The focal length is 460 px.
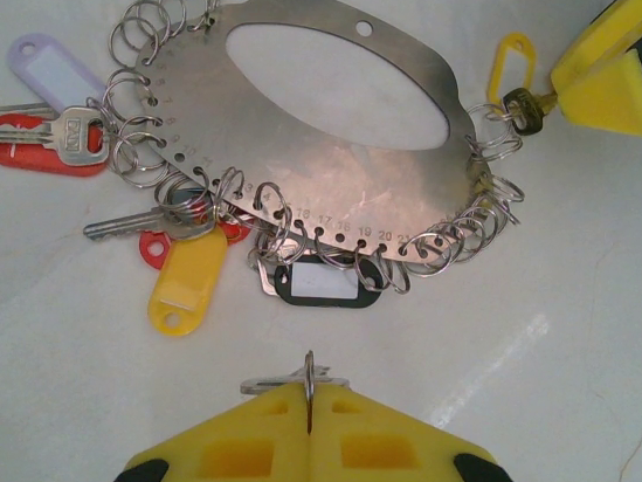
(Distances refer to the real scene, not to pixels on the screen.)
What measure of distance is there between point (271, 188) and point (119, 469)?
0.411 ft

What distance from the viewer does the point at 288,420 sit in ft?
0.244

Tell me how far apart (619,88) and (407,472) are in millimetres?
172

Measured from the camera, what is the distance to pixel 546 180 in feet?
0.772

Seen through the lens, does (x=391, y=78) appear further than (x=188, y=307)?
Yes

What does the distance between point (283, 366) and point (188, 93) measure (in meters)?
0.124

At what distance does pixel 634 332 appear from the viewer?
0.232 m

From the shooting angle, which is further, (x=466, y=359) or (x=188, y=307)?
(x=466, y=359)

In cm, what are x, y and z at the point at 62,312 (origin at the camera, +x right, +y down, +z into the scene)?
(-10.1, 2.8, 17.6)

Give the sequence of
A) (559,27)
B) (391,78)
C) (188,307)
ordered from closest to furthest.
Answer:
1. (188,307)
2. (391,78)
3. (559,27)

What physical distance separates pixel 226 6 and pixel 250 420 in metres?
0.197

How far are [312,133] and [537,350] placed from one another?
0.146 metres

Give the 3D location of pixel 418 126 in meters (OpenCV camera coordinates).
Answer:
(0.047, -0.055, 0.223)

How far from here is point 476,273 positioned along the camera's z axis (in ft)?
0.716

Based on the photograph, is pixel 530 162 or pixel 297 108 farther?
pixel 530 162

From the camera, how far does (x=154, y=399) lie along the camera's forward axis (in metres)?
0.178

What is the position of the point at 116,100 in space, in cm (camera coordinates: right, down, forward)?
(-8.8, -6.0, 19.3)

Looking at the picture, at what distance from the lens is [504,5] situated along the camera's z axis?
9.75 inches

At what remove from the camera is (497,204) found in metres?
0.223

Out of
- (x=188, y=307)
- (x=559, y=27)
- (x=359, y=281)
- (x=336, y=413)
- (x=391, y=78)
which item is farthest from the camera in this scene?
(x=559, y=27)

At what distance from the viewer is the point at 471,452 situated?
0.066 meters

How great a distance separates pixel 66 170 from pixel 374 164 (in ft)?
0.433

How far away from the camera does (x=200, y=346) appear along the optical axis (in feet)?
0.608
